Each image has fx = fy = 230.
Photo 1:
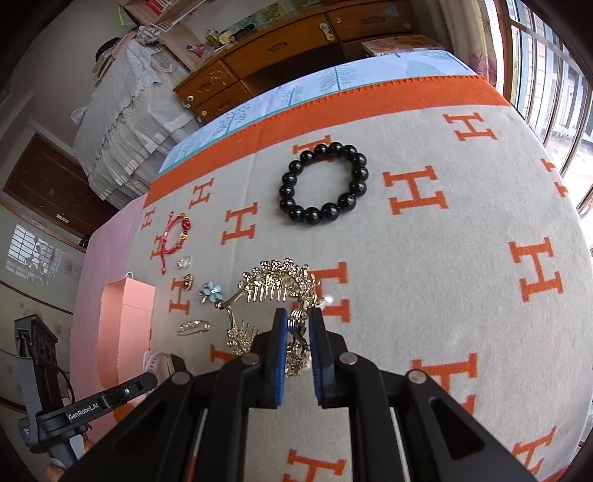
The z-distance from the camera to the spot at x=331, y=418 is 5.0 inches.
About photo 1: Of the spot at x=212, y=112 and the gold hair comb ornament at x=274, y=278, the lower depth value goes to the gold hair comb ornament at x=274, y=278.
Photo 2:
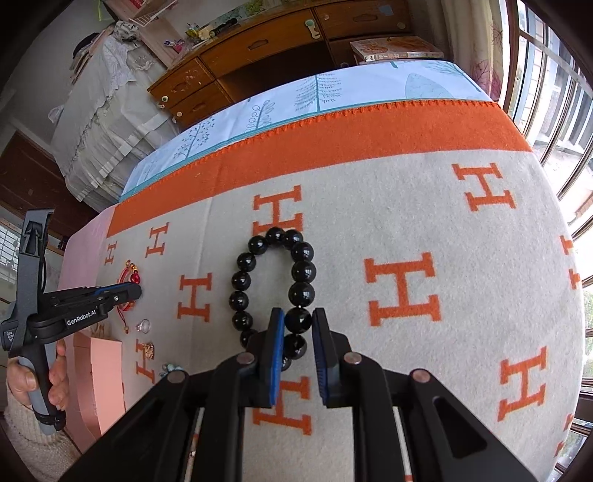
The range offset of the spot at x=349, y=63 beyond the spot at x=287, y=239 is 18.0 inches.
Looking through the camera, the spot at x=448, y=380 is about 3.9 inches away.
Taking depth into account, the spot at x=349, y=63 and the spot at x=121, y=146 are 49.5 inches apart.
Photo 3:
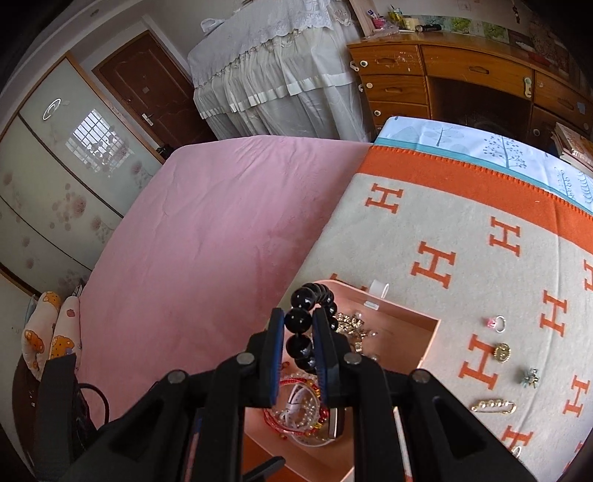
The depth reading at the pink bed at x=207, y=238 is 25.3 inches.
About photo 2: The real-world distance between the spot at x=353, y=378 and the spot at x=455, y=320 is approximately 3.4 inches.
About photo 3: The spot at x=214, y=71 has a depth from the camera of 48.5 inches.
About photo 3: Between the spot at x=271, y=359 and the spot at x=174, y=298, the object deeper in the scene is the spot at x=174, y=298.
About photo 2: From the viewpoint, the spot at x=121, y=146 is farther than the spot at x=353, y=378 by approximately 32.6 inches.
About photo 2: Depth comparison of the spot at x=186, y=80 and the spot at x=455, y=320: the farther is the spot at x=186, y=80.
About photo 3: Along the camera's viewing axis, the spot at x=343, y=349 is 3.4 inches out.
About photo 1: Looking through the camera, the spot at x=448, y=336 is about 4.5 inches away.
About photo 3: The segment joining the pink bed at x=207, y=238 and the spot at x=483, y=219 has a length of 26.0 inches.
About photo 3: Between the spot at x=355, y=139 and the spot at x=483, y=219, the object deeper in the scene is the spot at x=355, y=139.
